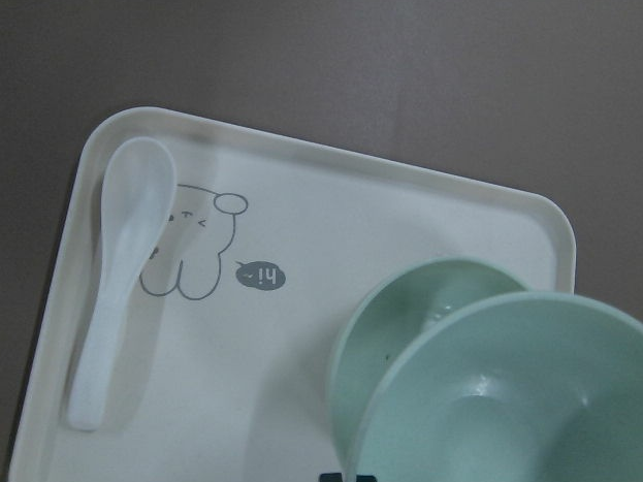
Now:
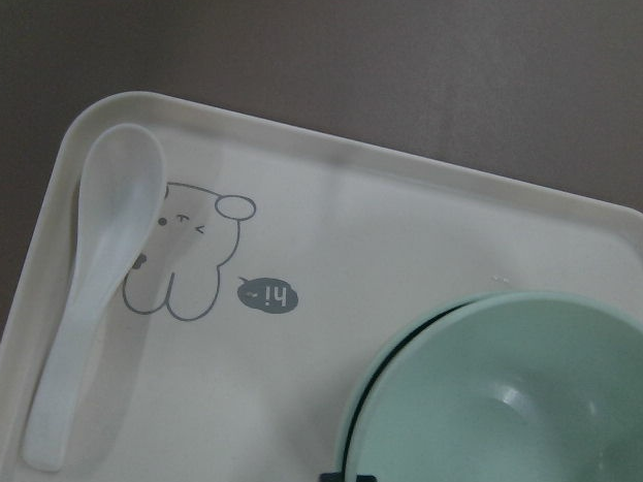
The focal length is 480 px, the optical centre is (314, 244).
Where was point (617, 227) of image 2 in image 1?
[530, 210]
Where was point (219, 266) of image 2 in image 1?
[220, 253]
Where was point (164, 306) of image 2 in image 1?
[176, 288]
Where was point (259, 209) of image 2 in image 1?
[250, 204]
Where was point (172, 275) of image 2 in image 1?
[181, 262]
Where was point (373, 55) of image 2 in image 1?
[337, 71]
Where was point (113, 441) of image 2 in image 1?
[141, 400]
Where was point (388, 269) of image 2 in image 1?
[356, 250]
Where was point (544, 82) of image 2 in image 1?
[474, 92]
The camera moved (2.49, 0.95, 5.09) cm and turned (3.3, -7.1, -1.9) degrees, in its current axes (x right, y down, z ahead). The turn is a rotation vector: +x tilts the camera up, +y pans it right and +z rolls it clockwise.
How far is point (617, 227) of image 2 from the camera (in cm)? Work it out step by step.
Match in image 1: (530, 210)
Lens distortion: small
Without the rotation = (530, 210) rotated by (-3.3, 7.1, 1.9) degrees = (606, 245)
Disparity in y = 245 − 227 = 18 px
Pixels from centre = 245 − 244 = 1 px
Depth = (focal length × move down − pixels from centre × move ahead) ÷ disparity = (480 × 0.95 − 1 × 5.09) ÷ 18 = (456 − 5.09) ÷ 18 = 450.91 ÷ 18 = 25.1 cm
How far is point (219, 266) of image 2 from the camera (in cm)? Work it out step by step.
Match in image 1: (220, 253)
Lens distortion: small
Without the rotation = (220, 253) rotated by (-3.3, 7.1, 1.9) degrees = (280, 278)
Disparity in x = 280 − 219 = 61 px
Pixels from centre = 280 − 314 = -34 px
Depth = (focal length × move right − pixels from centre × move ahead) ÷ disparity = (480 × 2.49 − (-34) × 5.09) ÷ 61 = (1195.2 − (-173.06)) ÷ 61 = 1368.26 ÷ 61 = 22.4 cm
